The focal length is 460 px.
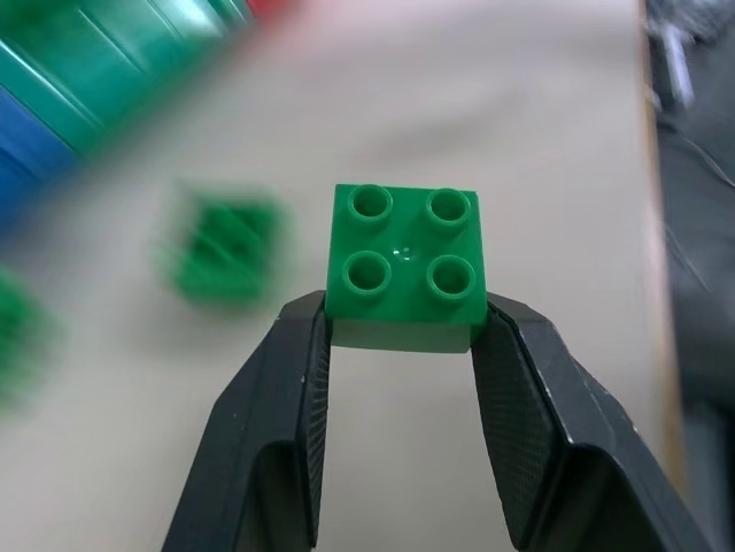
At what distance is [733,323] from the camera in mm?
150

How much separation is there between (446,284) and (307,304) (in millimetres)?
28

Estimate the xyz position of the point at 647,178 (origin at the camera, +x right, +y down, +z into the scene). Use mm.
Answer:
(127, -45, 204)

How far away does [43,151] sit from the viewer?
0.504 ft

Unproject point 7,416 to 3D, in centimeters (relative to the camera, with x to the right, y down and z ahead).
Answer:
(-10.7, 4.1, 13.2)

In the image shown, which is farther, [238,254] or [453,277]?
[238,254]

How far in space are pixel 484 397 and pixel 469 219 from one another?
1.45 inches

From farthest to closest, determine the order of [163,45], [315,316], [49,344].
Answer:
[163,45], [49,344], [315,316]

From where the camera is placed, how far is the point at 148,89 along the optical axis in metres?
0.18

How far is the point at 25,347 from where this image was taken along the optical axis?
143 millimetres

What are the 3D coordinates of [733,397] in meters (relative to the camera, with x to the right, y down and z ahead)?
(0.110, 0.036, 0.134)

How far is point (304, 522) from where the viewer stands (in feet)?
0.22

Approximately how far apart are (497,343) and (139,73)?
0.590 ft

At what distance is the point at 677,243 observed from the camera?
186 millimetres

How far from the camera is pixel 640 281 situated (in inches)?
6.62

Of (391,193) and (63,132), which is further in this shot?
(63,132)

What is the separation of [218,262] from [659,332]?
0.15 metres

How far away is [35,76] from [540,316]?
18.0 cm

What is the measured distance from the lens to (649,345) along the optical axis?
15.1cm

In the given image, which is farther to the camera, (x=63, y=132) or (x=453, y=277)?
(x=63, y=132)

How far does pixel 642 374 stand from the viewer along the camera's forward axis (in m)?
0.14

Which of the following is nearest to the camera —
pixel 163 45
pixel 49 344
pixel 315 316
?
pixel 315 316

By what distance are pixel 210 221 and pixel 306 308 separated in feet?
0.29
